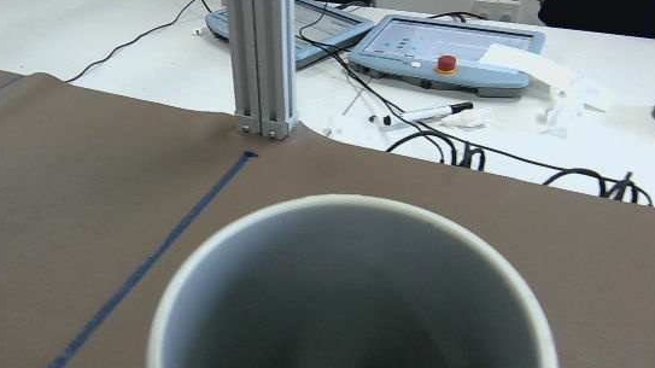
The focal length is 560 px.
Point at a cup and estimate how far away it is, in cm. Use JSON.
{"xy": [327, 304], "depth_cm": 14.1}
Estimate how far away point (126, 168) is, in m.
0.599
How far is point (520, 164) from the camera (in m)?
0.731
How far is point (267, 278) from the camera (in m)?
0.132
